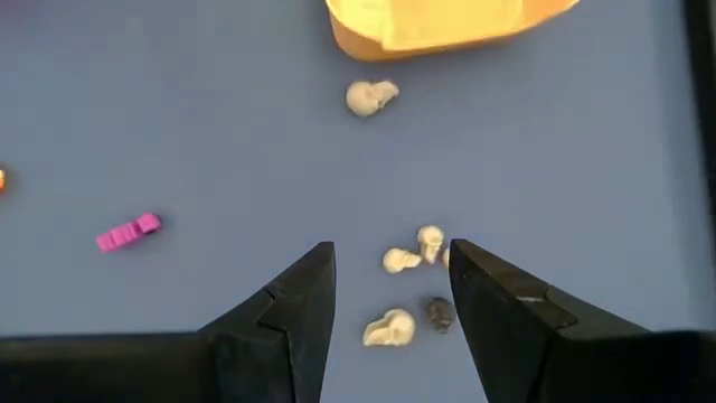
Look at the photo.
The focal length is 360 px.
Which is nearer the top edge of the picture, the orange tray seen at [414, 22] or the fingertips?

the orange tray seen at [414, 22]

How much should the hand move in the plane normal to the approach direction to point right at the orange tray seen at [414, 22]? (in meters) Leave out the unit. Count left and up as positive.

-0.030, 0.083

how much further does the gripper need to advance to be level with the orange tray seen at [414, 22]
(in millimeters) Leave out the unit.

181

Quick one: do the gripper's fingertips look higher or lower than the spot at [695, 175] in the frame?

lower

